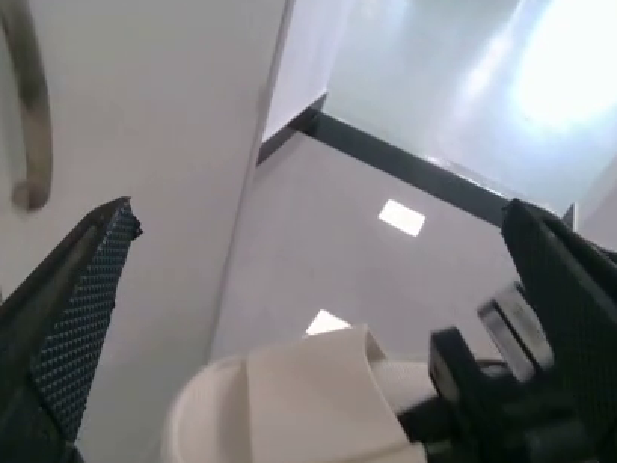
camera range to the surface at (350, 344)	11.7 inches.
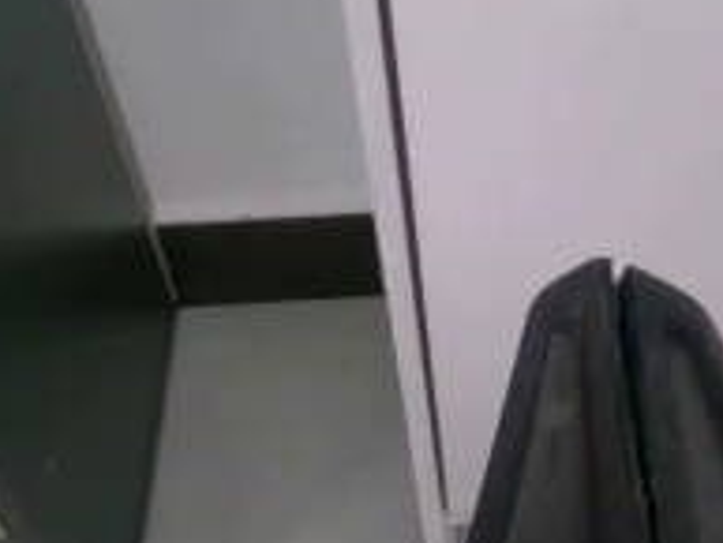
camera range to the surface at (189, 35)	26.2 inches.
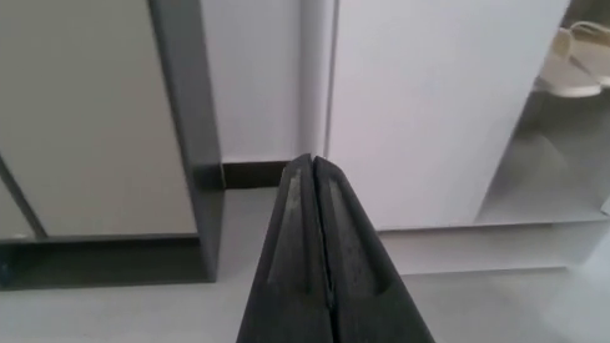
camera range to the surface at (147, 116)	19.2 inches.
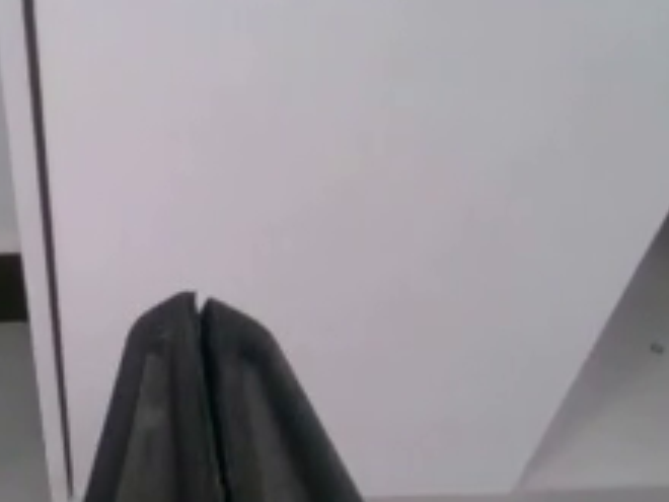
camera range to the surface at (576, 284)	17.5 inches.
